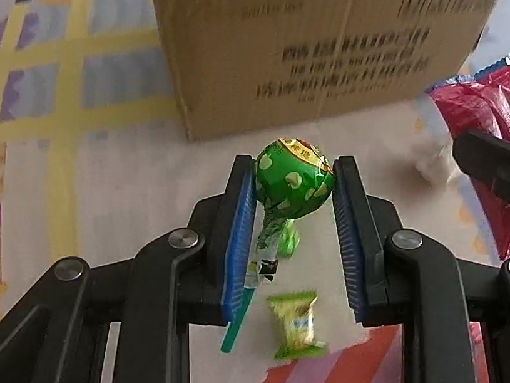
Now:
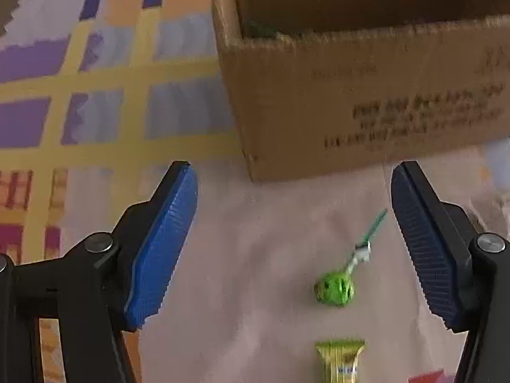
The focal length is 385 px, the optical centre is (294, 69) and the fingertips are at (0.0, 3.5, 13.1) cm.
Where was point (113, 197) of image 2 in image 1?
[50, 166]
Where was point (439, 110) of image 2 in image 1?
[367, 56]
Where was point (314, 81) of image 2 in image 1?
[244, 19]
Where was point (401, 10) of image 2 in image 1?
out of view
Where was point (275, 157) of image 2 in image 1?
[209, 108]
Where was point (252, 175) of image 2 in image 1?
[188, 132]
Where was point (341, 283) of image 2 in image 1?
[285, 232]
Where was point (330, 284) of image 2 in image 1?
[273, 235]
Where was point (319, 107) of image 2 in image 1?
[250, 49]
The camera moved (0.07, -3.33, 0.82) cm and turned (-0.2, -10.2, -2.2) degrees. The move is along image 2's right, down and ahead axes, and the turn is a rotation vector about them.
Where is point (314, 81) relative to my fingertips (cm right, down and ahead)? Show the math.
In image 1: (244, 19)
Lens distortion: small
With the camera's turn undone = (244, 19) rotated by (0.2, 10.2, 2.2) degrees = (315, 17)
Disparity in y = 17 − 81 = -64 px
Pixels from centre = 17 − 69 = -52 px
Depth = (focal length × move down − pixels from centre × move ahead) / disparity = (385 × (-3.33) − (-52) × 0.82) / (-64) = (-1282.05 − (-42.64)) / (-64) = -1239.41 / (-64) = 19.4 cm
Right of the camera = (x − centre x) × depth / focal length = (314 − 294) × 19.4 / 385 = 1.0 cm
Down from the camera = (y − centre y) × depth / focal length = (81 − 69) × 19.4 / 385 = 0.6 cm
From the fingertips = (right, down, depth) − fingertips = (1.0, 0.6, 19.4) − (0.0, 3.5, 13.1) = (1.0, -2.9, 6.3) cm
Between the fingers? no
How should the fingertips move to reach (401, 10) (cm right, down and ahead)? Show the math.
In image 1: out of view, so can't triangulate
Depth by eye ≈ 35.4 cm
Right of the camera ≈ 10.2 cm
Down from the camera ≈ -5.6 cm
From the fingertips = (right, down, depth) − fingertips = (10.2, -5.6, 35.4) − (0.0, 3.5, 13.1) = (10.2, -9.1, 22.3) cm
Between the fingers? no
